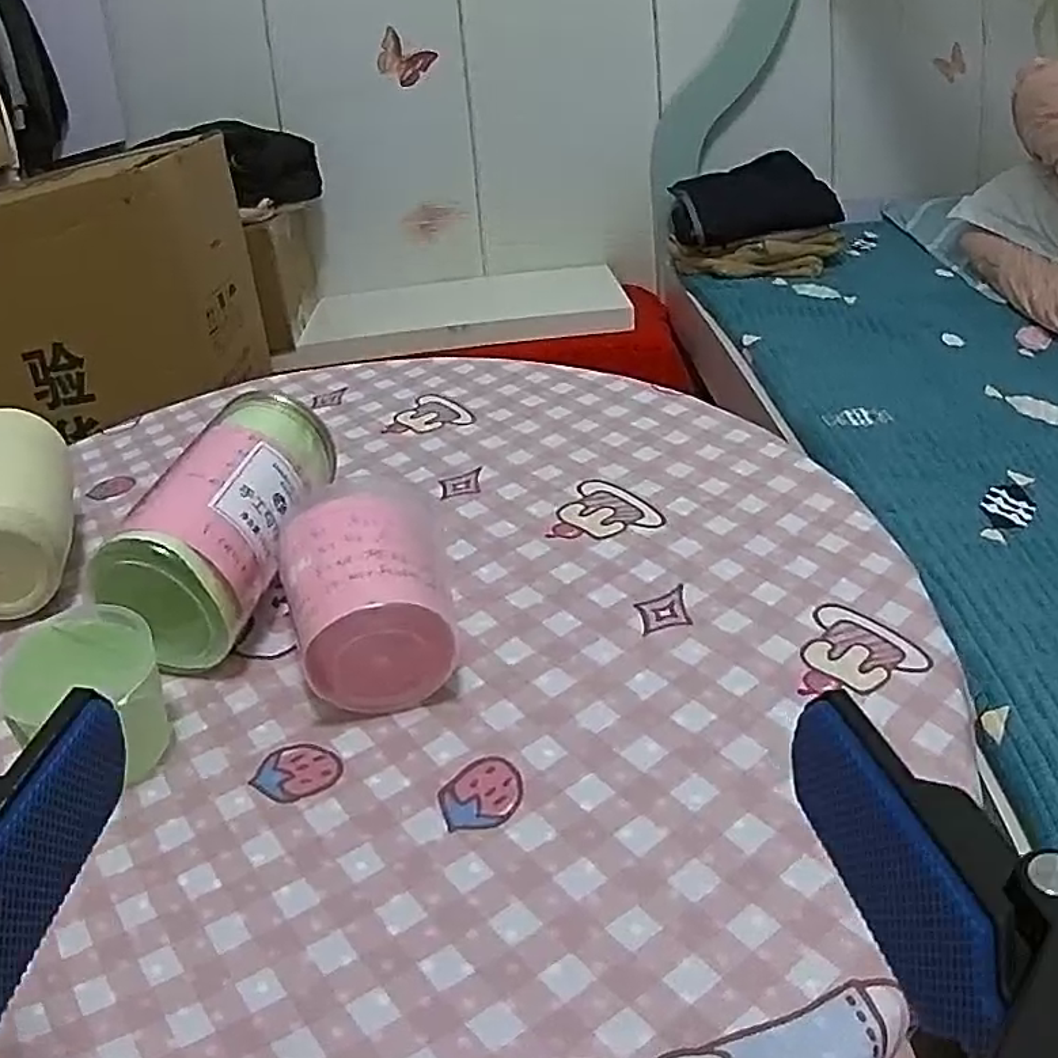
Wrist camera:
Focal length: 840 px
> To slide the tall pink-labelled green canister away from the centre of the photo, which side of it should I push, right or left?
Right
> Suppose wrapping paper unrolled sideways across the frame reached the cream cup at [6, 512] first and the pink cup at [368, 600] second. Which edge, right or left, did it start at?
Left
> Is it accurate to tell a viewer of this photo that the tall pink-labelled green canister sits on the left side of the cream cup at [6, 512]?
No
